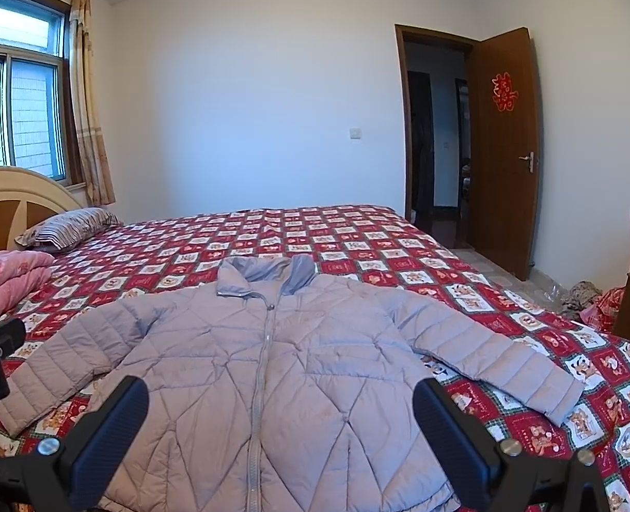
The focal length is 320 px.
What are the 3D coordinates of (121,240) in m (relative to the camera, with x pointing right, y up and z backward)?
(-0.943, 0.097, -1.348)

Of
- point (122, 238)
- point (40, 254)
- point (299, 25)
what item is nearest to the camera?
point (40, 254)

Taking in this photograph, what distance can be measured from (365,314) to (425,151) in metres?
3.264

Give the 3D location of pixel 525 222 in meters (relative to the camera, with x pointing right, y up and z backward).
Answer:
(1.702, 0.308, -2.140)

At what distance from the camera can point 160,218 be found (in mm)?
2414

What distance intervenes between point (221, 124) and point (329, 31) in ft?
3.906

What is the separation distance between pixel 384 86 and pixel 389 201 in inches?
38.45

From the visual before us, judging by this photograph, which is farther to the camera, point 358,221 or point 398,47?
point 398,47

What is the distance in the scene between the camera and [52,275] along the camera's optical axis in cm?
91.4

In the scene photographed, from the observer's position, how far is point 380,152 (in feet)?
8.133

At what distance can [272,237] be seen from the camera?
47.99 inches

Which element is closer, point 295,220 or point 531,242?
point 295,220

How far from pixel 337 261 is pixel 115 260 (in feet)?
2.724

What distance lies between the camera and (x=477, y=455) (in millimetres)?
66

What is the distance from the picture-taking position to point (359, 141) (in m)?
2.440

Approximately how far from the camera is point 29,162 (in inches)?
52.33

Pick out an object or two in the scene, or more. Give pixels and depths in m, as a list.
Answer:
- open door (502, 143): 2.307 m

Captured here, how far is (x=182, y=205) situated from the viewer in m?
2.419
